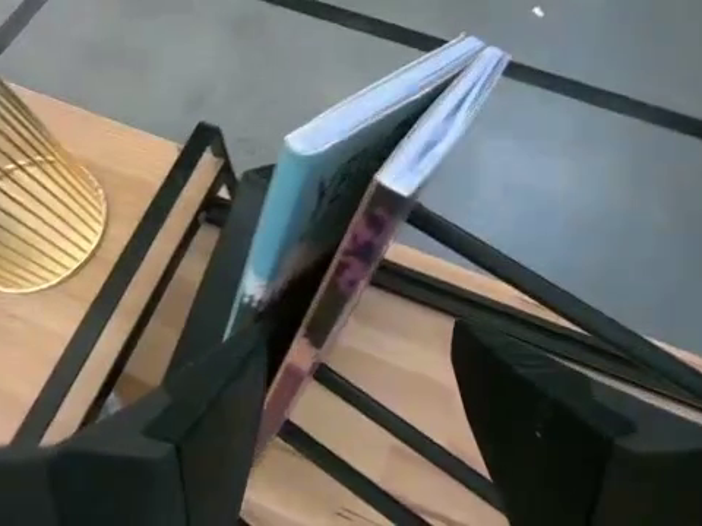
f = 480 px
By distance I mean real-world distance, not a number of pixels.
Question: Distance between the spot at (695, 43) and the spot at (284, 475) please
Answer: 72.5 in.

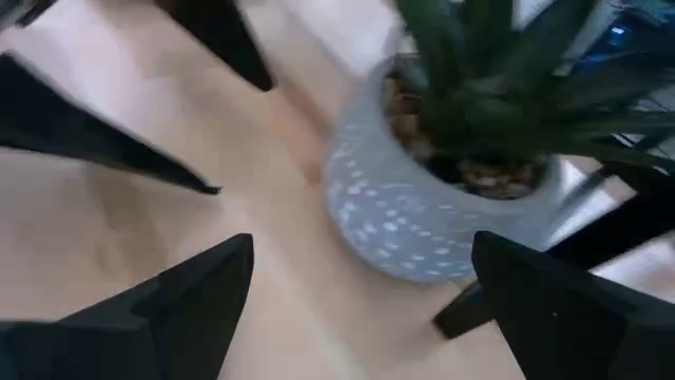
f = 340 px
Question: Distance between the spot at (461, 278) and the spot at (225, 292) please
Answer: 3.8 in.

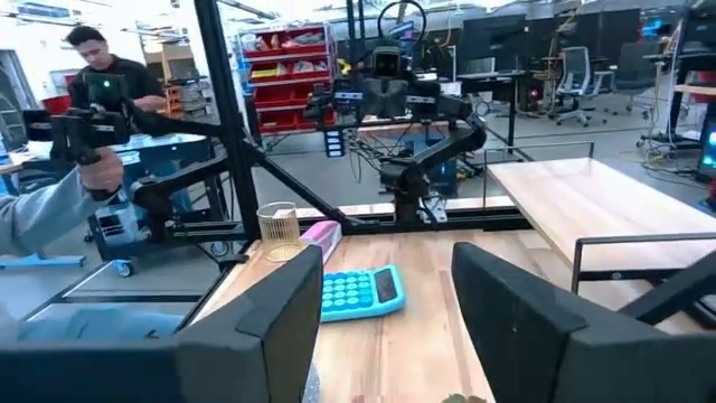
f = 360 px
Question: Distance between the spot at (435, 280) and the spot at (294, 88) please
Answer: 198.8 in.

